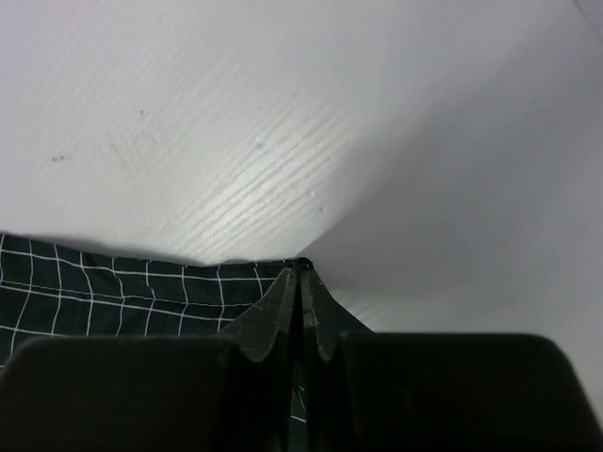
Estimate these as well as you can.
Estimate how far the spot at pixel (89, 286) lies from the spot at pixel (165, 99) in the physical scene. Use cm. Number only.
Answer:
9.6
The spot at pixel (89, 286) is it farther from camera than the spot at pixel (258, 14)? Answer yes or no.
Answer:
Yes
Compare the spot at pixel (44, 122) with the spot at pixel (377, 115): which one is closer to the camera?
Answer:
spot at pixel (377, 115)
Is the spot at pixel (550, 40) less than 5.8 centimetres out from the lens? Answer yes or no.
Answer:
No
